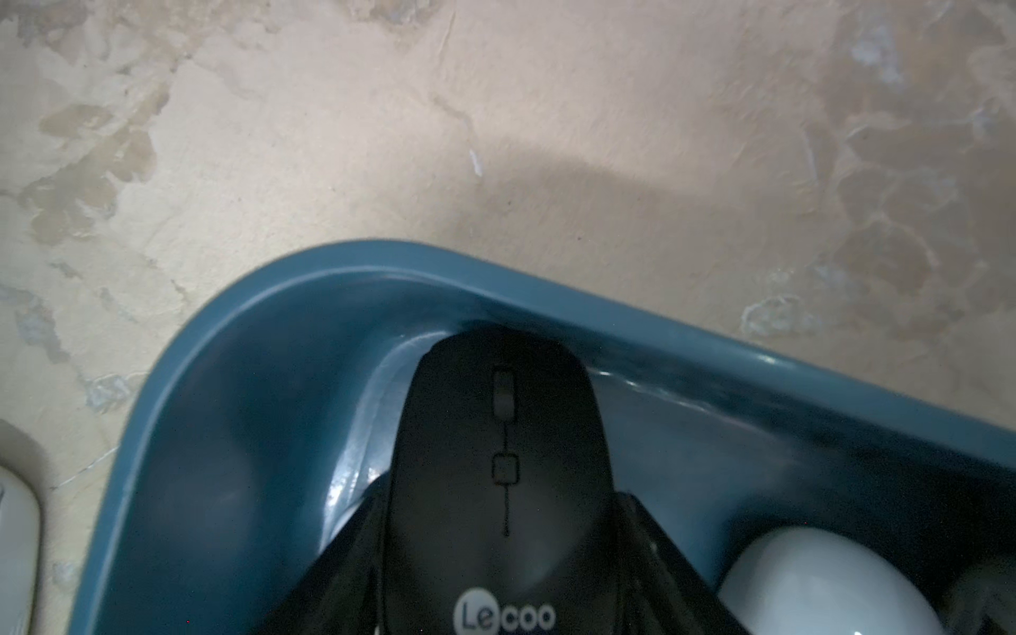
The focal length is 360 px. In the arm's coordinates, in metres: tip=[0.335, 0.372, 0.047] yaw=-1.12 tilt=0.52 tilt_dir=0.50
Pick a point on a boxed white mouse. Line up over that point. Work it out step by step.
Boxed white mouse: pixel (814, 577)
Spot straight below the gripper: (504, 517)
Gap right in the image ≈ 0.088 m
Gap up in the image ≈ -0.018 m
Image right, in the arm's axes = (cos(yaw), sin(yaw)) = (cos(-1.12), sin(-1.12)) = (0.436, -0.900)
Image up, in the arm's axes = (-sin(yaw), cos(yaw)) = (0.900, 0.436)
Move = gap right × image right + gap up × image up = 0.088 × (0.436, -0.900) + (-0.018) × (0.900, 0.436) = (0.022, -0.087) m
Goal = tip + move = (0.335, 0.372) + (0.022, -0.087) = (0.357, 0.285) m
Distance to move = √(0.022² + (-0.087)²) = 0.090 m
Lined up already (within 0.02 m)? 0.090 ≥ 0.02, so no
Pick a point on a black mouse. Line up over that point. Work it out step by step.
Black mouse: pixel (495, 419)
Spot straight below the gripper: (504, 517)
Gap right in the image ≈ -0.003 m
Gap up in the image ≈ 0.027 m
Image right, in the arm's axes = (cos(yaw), sin(yaw)) = (cos(-1.12), sin(-1.12)) = (0.436, -0.900)
Image up, in the arm's axes = (-sin(yaw), cos(yaw)) = (0.900, 0.436)
Move = gap right × image right + gap up × image up = -0.003 × (0.436, -0.900) + 0.027 × (0.900, 0.436) = (0.023, 0.014) m
Goal = tip + move = (0.335, 0.372) + (0.023, 0.014) = (0.358, 0.386) m
Distance to move = √(0.023² + 0.014²) = 0.027 m
Lined up already (within 0.02 m)? 0.027 ≥ 0.02, so no
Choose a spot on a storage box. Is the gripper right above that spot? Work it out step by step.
Storage box: pixel (220, 385)
Spot straight below the gripper: (504, 517)
Gap right in the image ≈ -0.061 m
Gap up in the image ≈ 0.034 m
Image right, in the arm's axes = (cos(yaw), sin(yaw)) = (cos(-1.12), sin(-1.12)) = (0.436, -0.900)
Image up, in the arm's axes = (-sin(yaw), cos(yaw)) = (0.900, 0.436)
Move = gap right × image right + gap up × image up = -0.061 × (0.436, -0.900) + 0.034 × (0.900, 0.436) = (0.004, 0.070) m
Goal = tip + move = (0.335, 0.372) + (0.004, 0.070) = (0.339, 0.442) m
Distance to move = √(0.004² + 0.070²) = 0.070 m
Lined up (within 0.02 m)? 0.070 ≥ 0.02, so no
